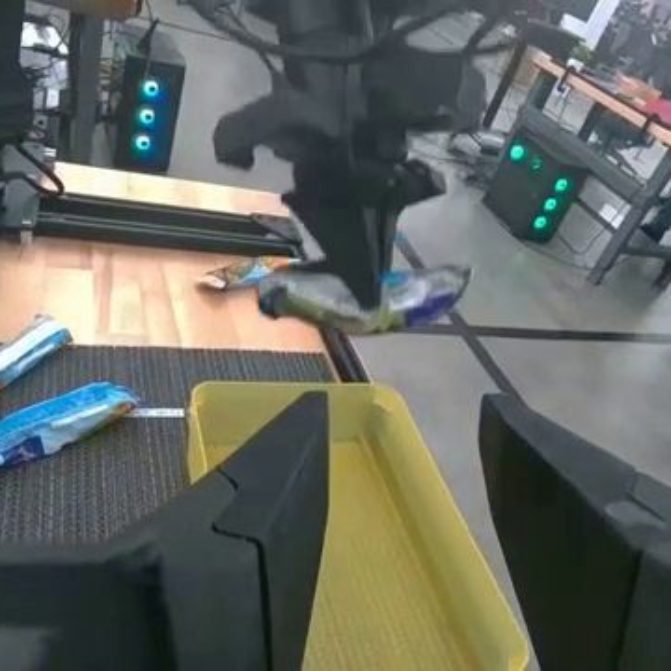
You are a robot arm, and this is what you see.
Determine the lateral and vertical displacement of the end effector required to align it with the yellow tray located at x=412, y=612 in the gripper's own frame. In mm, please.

Move 37 millimetres right and 297 millimetres down.

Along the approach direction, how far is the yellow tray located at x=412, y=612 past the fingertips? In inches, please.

It's 9.8 inches.

